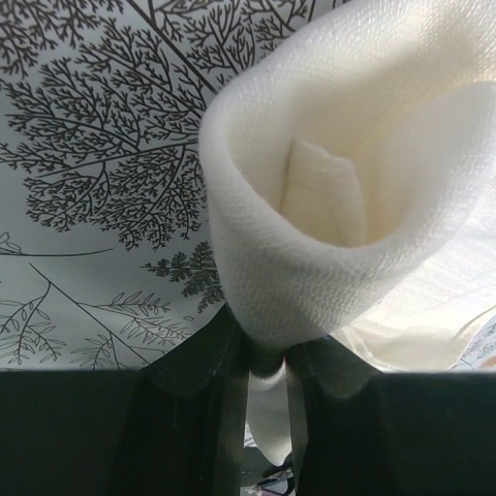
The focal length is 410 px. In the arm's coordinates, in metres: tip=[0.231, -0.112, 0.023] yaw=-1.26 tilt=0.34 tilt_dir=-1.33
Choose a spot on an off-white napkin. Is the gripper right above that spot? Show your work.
Off-white napkin: pixel (366, 144)
Going straight down, the gripper lands at: (257, 277)
Offset right in the image: about 0.033 m
Offset up in the image: about 0.058 m
Image right, in the arm's axes = (cos(yaw), sin(yaw)) = (cos(-1.26), sin(-1.26)) = (0.306, -0.952)
Image up, in the arm's axes = (-sin(yaw), cos(yaw)) = (0.952, 0.306)
Move = offset right * image right + offset up * image up = 0.033 * (0.306, -0.952) + 0.058 * (0.952, 0.306) = (0.065, -0.014) m
New position = tip + move = (0.231, -0.112) + (0.065, -0.014) = (0.296, -0.126) m
Distance to move = sqrt(0.065^2 + (-0.014)^2) = 0.066 m
Lined up (within 0.02 m)? 0.066 >= 0.02, so no
